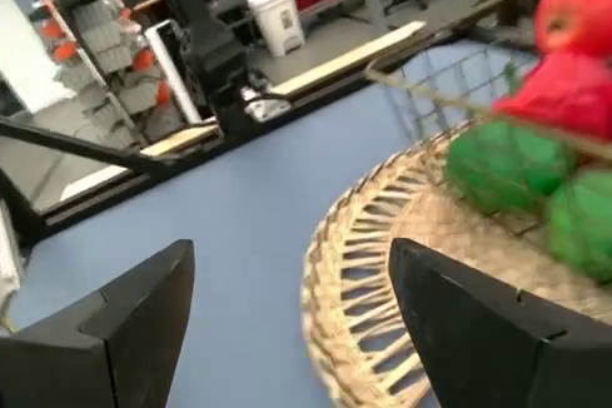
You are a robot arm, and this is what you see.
1. how much distance between gripper fingers and the red fruit at (568, 99)
I need it in meters.
Around 0.262 metres, I'd say.
